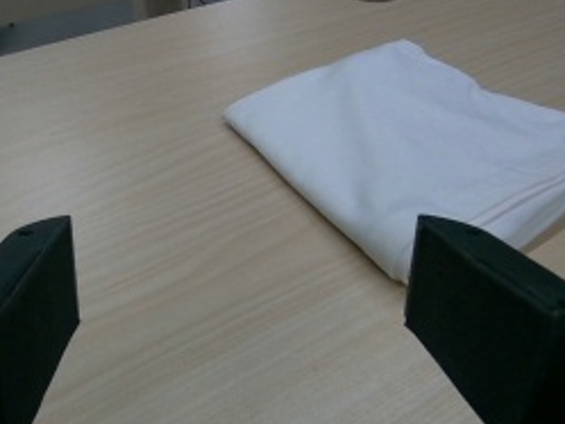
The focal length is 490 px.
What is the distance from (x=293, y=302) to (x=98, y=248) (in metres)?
0.109

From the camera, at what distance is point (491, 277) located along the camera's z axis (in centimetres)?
8.2

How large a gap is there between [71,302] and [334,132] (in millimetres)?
244

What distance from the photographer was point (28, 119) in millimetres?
351

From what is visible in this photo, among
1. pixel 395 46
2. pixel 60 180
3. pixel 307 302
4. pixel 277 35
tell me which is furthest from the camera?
pixel 277 35

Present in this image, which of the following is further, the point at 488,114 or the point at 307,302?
the point at 488,114

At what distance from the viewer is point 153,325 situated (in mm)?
223

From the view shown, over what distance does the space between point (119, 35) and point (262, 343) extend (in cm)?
37.6

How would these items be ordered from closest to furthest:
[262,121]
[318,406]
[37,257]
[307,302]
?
[37,257], [318,406], [307,302], [262,121]

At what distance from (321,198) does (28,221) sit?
169 millimetres

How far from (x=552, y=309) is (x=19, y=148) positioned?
33.8cm

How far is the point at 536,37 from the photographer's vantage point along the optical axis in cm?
47.9

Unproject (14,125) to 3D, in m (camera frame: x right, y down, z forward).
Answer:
(-0.200, -0.065, 0.343)

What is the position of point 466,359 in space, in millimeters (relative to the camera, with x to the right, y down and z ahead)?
(30, 25, 89)

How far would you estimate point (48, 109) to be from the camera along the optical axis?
0.361 metres

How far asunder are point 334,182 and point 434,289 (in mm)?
189

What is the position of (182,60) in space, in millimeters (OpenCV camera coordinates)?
(-89, -136, 430)

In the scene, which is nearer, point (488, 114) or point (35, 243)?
point (35, 243)

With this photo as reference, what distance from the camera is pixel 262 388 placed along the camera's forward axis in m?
0.205

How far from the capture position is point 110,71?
0.413m

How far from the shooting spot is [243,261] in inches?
10.10

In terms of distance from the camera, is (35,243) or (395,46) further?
(395,46)

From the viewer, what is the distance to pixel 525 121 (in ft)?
1.111
